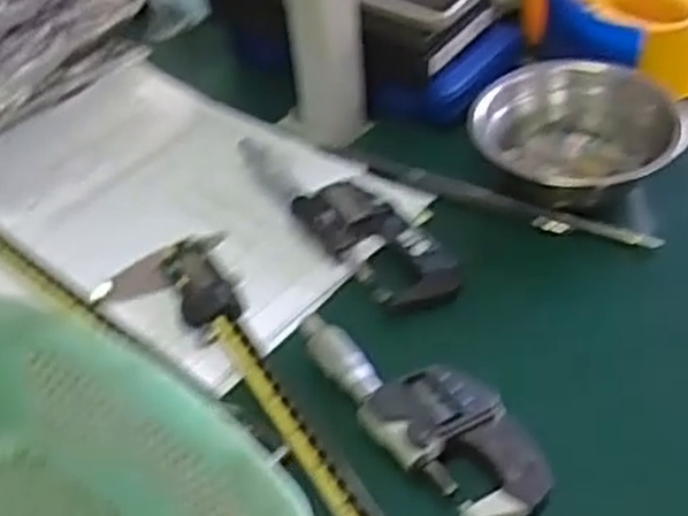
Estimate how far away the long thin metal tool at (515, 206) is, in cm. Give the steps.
Edges: (342, 155), (660, 247)
Real size across the line of sight ≈ 21.2 cm
Size in pixels = √((660 - 342)² + (247 - 155)²) = 331 px
Focal length ≈ 890 px
Depth = focal length · real size / size in pixels = 890 · 21.2 / 331 = 57.0 cm
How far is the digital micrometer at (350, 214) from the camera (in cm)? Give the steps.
Edges: (251, 137), (427, 308)
Real size across the line of sight ≈ 15.4 cm
Size in pixels = √((427 - 251)² + (308 - 137)²) = 245 px
Depth = focal length · real size / size in pixels = 890 · 15.4 / 245 = 55.9 cm
